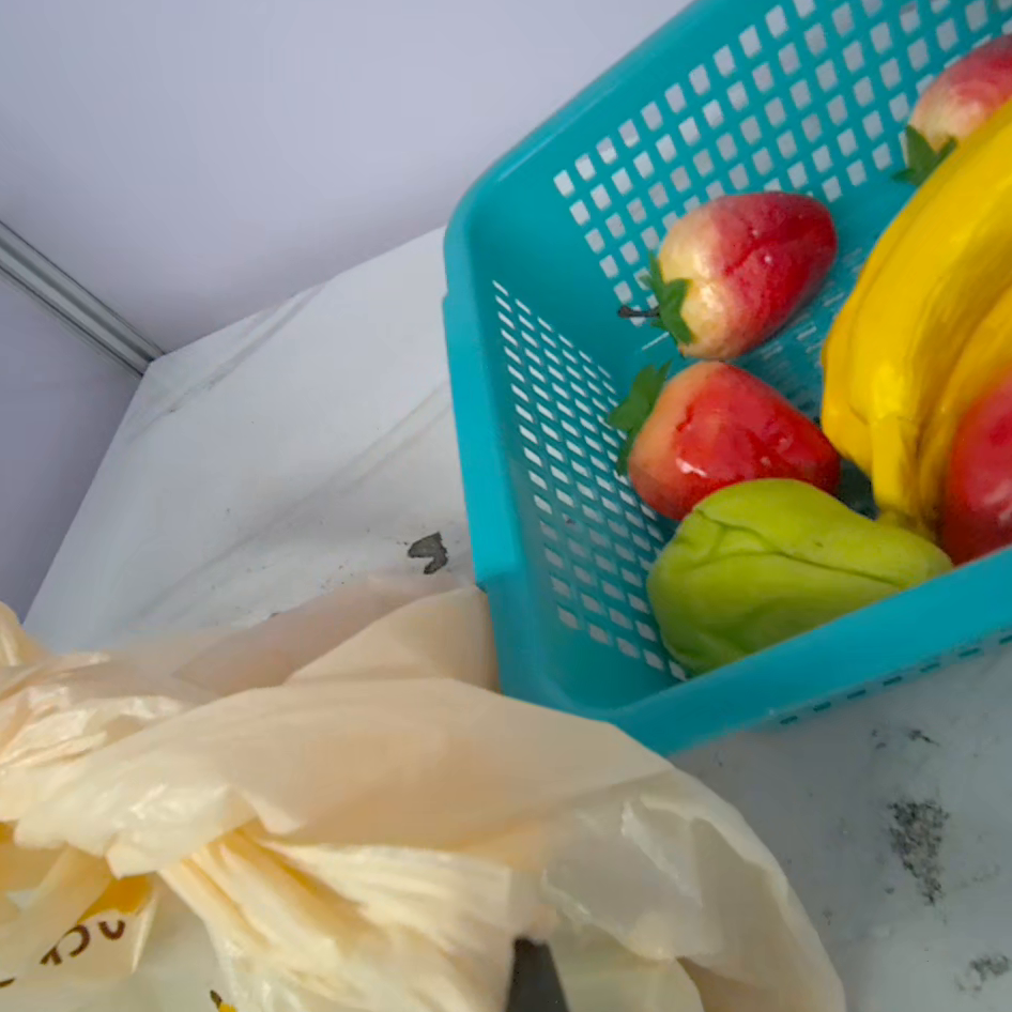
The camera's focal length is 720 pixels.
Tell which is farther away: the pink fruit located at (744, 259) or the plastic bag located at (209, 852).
The pink fruit.

